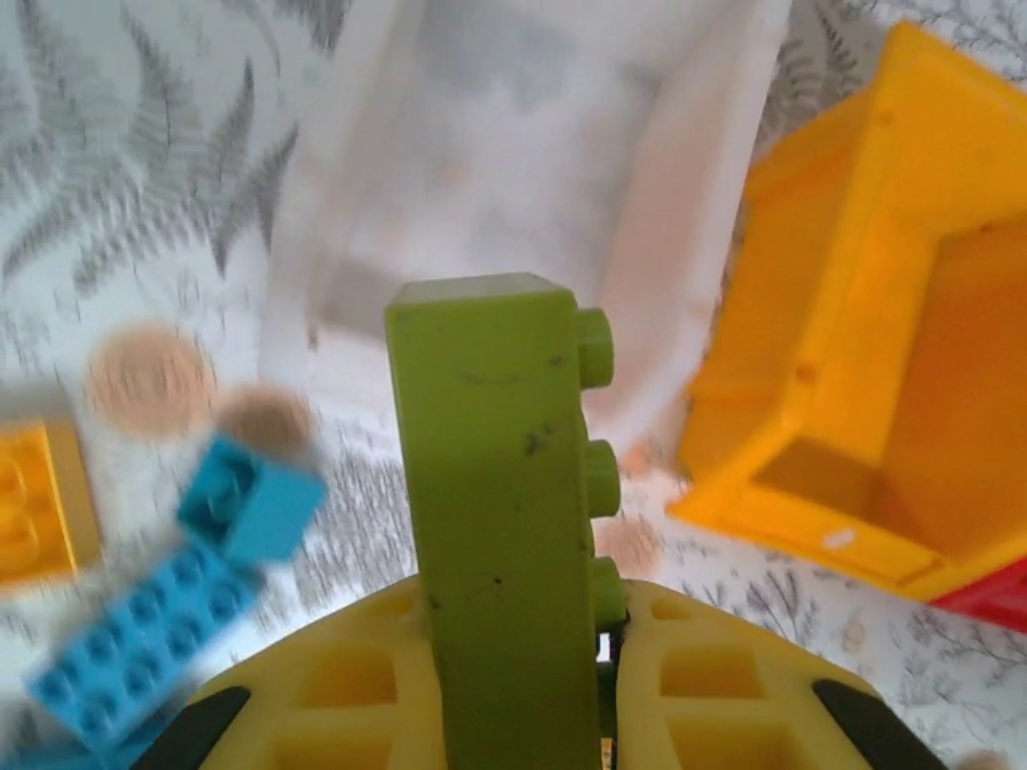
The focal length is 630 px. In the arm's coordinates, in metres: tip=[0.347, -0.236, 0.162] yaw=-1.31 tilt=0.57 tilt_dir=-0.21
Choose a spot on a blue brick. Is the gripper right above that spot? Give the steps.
Blue brick: at (119, 669)
Spot straight below the gripper: (530, 614)
Offset right in the image ≈ -0.095 m
Offset up in the image ≈ -0.047 m
Image right, in the arm's axes = (cos(yaw), sin(yaw)) = (cos(-1.31), sin(-1.31)) = (0.258, -0.966)
Image up, in the arm's axes = (-sin(yaw), cos(yaw)) = (0.966, 0.258)
Move = offset right · image right + offset up · image up = -0.095 · (0.258, -0.966) + (-0.047) · (0.966, 0.258) = (-0.070, 0.080) m
New position = tip + move = (0.347, -0.236) + (-0.070, 0.080) = (0.277, -0.156) m
Length of the move = √((-0.070)² + 0.080²) = 0.106 m
Lined up (within 0.02 m)? 0.106 ≥ 0.02, so no
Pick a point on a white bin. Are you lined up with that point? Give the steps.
White bin: at (562, 140)
Spot straight below the gripper: (530, 614)
Offset right in the image ≈ 0.057 m
Offset up in the image ≈ 0.141 m
Image right, in the arm's axes = (cos(yaw), sin(yaw)) = (cos(-1.31), sin(-1.31)) = (0.258, -0.966)
Image up, in the arm's axes = (-sin(yaw), cos(yaw)) = (0.966, 0.258)
Move = offset right · image right + offset up · image up = 0.057 · (0.258, -0.966) + 0.141 · (0.966, 0.258) = (0.151, -0.019) m
New position = tip + move = (0.347, -0.236) + (0.151, -0.019) = (0.498, -0.255) m
Length of the move = √(0.151² + (-0.019)²) = 0.152 m
Lined up (within 0.02 m)? 0.152 ≥ 0.02, so no
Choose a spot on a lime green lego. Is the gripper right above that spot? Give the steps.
Lime green lego: at (498, 353)
Spot straight below the gripper: (530, 614)
Offset right in the image ≈ -0.012 m
Offset up in the image ≈ 0.036 m
Image right, in the arm's axes = (cos(yaw), sin(yaw)) = (cos(-1.31), sin(-1.31)) = (0.258, -0.966)
Image up, in the arm's axes = (-sin(yaw), cos(yaw)) = (0.966, 0.258)
Move = offset right · image right + offset up · image up = -0.012 · (0.258, -0.966) + 0.036 · (0.966, 0.258) = (0.032, 0.021) m
New position = tip + move = (0.347, -0.236) + (0.032, 0.021) = (0.379, -0.215) m
Length of the move = √(0.032² + 0.021²) = 0.038 m
Lined up (within 0.02 m)? 0.038 ≥ 0.02, so no
